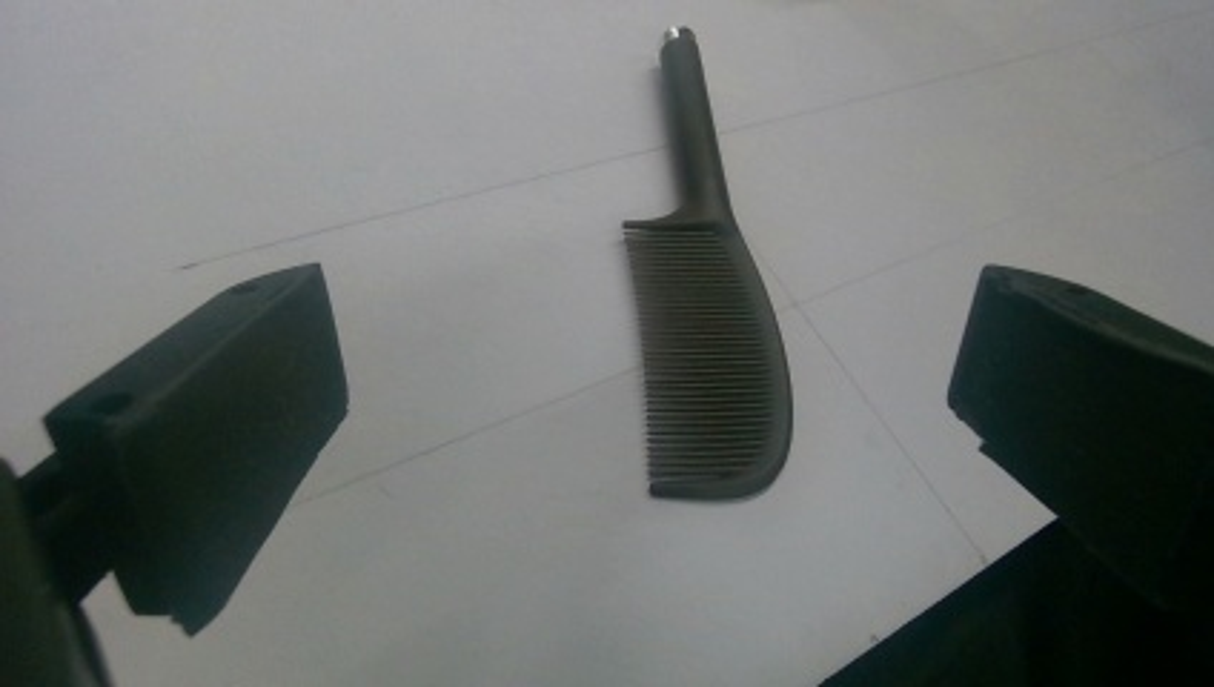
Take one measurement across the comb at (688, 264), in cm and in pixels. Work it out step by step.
Real size: about 4.7 cm
Edge pixels: (631, 270), (751, 258)
Apparent size = sqrt((751 - 631)^2 + (270 - 258)^2) = 121 px
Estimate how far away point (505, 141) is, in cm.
26.0
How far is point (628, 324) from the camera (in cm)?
22.3
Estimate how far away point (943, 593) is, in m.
0.192
